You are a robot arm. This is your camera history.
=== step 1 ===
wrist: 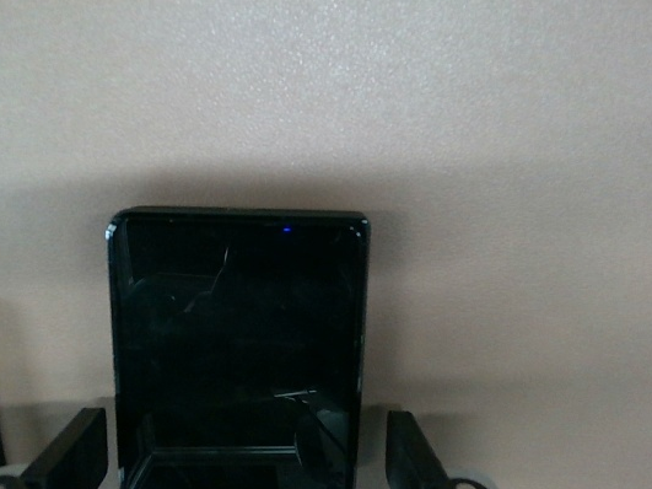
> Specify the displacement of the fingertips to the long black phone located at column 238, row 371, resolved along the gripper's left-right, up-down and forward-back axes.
0.0 cm left, 3.0 cm up and 3.3 cm back.
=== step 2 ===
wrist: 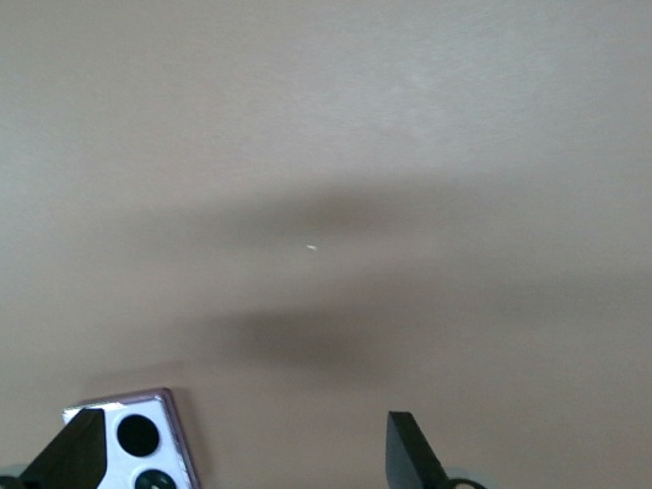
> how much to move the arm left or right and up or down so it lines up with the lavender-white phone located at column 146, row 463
7.7 cm left and 9.8 cm down.
